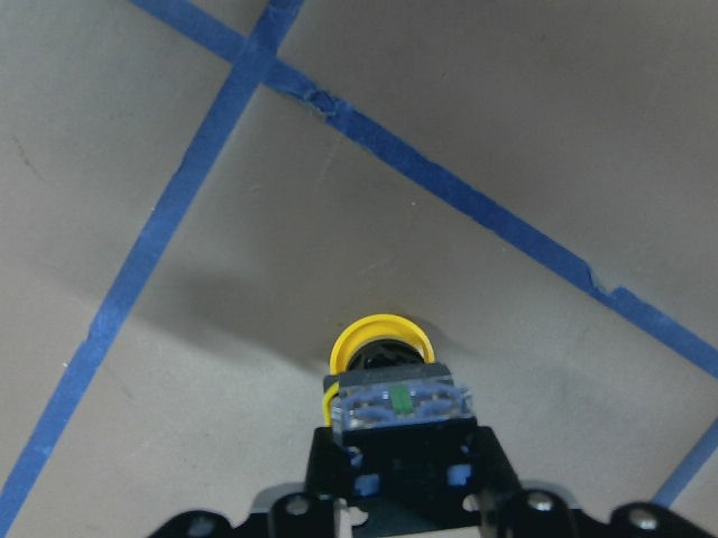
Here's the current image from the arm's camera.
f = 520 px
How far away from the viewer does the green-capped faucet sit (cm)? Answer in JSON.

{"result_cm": null}

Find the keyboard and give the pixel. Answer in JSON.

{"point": null}

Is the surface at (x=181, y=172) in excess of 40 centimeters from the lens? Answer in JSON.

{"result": false}

